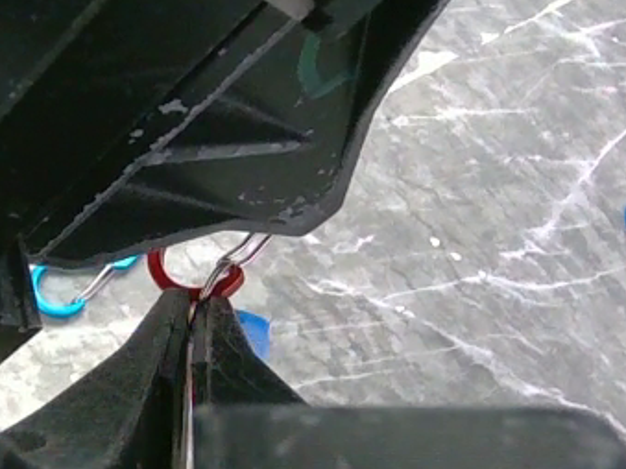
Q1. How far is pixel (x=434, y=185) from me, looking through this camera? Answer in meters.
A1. It's roughly 0.326 m from the lens.

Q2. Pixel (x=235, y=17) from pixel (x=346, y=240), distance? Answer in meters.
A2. That's roughly 0.249 m.

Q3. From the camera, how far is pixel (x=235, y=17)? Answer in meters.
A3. Approximately 0.055 m.

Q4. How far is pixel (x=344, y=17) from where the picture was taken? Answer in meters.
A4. That's 0.064 m.

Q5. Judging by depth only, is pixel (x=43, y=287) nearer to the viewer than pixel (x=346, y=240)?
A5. yes

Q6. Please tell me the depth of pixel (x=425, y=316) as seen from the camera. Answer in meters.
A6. 0.302 m or so.

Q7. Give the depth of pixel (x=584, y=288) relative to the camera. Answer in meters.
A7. Pixel (x=584, y=288) sits about 0.333 m away.

